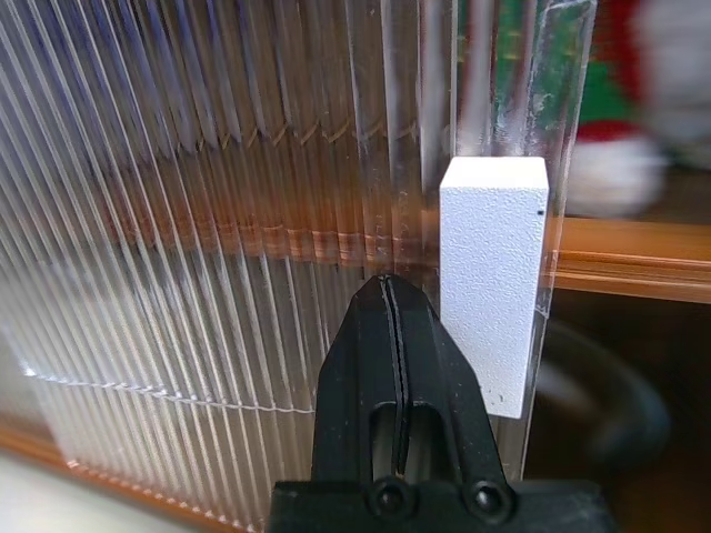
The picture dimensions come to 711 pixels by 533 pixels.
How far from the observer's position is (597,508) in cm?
6.0

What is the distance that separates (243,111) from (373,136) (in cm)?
4.2

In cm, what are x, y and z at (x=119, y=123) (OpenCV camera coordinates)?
(-7.8, -4.8, 14.8)

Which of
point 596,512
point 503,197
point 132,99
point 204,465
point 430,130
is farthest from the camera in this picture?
point 204,465

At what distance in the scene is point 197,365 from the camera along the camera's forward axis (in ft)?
0.649

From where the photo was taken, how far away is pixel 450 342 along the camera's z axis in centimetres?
8.1

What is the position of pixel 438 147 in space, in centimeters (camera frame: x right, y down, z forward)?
(2.2, -2.9, 10.7)

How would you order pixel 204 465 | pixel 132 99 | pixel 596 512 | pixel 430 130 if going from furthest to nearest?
pixel 204 465 > pixel 132 99 > pixel 430 130 > pixel 596 512

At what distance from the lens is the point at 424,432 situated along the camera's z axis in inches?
2.72

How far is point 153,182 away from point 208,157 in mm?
26

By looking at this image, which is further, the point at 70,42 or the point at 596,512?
the point at 70,42

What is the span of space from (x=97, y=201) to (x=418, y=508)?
159 millimetres

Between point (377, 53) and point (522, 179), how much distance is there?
46mm

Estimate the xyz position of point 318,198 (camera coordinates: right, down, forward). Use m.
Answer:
(-0.009, -0.020, 0.129)

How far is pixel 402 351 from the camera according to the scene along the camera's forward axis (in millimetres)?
77

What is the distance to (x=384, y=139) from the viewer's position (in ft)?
0.367

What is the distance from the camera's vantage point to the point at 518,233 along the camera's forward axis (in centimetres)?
8.4

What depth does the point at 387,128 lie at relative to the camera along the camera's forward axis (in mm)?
110

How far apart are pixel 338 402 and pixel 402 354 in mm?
14

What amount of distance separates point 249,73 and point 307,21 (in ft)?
0.077

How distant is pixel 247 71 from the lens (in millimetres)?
120

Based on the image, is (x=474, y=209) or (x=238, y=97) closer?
(x=474, y=209)

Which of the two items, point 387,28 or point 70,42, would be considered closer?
point 387,28
